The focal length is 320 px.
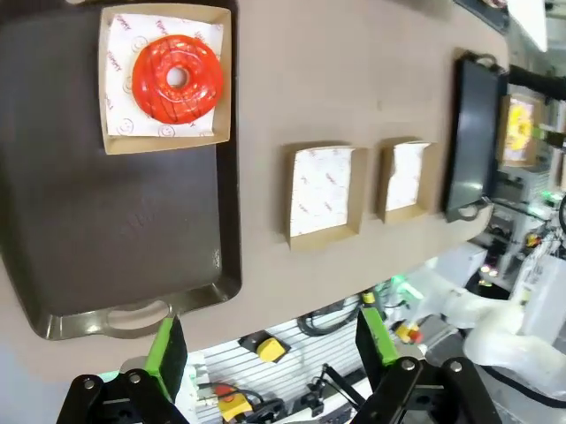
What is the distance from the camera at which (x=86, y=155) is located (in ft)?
0.956

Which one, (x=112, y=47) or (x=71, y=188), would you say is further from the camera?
(x=71, y=188)

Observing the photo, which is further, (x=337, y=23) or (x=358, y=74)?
(x=358, y=74)

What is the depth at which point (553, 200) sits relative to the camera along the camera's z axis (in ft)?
5.861

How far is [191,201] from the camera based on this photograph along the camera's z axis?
0.371 m

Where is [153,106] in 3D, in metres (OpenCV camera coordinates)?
(-0.119, -0.108, 0.281)

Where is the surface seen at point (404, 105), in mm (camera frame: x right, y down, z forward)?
(222, -197, 507)

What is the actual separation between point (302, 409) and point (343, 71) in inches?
36.26

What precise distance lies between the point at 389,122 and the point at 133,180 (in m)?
0.407

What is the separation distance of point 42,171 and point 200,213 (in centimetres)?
19.4

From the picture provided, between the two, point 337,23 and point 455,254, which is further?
point 455,254

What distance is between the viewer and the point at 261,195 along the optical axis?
42.5cm

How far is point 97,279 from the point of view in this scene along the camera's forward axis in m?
0.340

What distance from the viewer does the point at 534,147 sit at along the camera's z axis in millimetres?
522

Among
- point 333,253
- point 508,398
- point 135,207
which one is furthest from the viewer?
point 508,398

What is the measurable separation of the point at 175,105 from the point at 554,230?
104.97 inches

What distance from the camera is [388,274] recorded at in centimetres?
65.2

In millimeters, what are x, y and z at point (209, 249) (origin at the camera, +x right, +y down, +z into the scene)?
(-88, 40, 406)

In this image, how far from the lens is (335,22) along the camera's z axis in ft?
1.276

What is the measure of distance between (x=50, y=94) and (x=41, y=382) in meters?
0.393

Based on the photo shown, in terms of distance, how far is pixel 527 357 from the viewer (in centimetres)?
59.6

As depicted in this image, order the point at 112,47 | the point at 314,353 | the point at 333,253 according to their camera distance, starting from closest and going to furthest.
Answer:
the point at 112,47 → the point at 333,253 → the point at 314,353

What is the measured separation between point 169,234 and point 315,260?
247 millimetres
